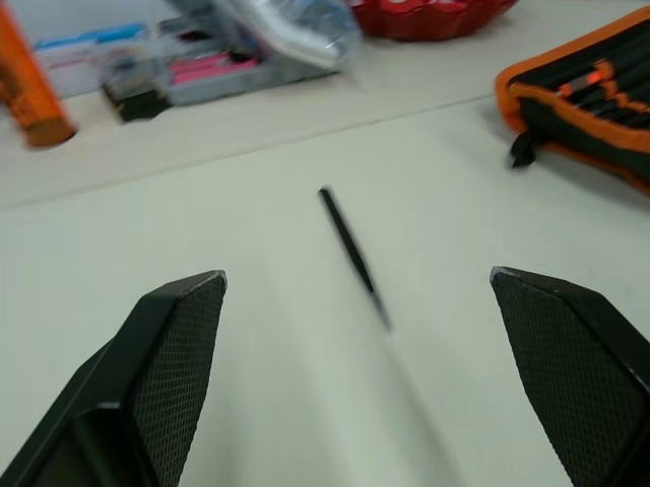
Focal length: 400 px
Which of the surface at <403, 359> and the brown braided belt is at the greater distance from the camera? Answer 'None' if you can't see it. None
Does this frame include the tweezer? Yes.
